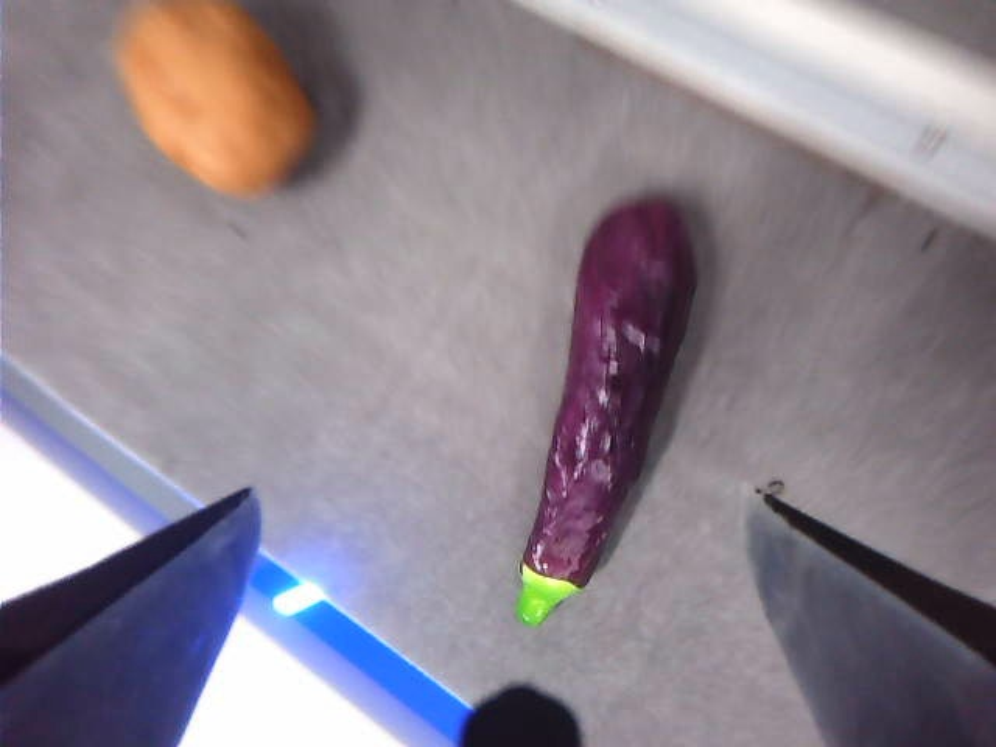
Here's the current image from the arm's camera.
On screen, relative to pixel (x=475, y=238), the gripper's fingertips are lower.
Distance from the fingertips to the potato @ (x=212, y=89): 8.2 inches.
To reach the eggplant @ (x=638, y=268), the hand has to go right.
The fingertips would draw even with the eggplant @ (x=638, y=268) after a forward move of 5.0 inches.
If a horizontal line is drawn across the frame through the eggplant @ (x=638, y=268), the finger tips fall below it.
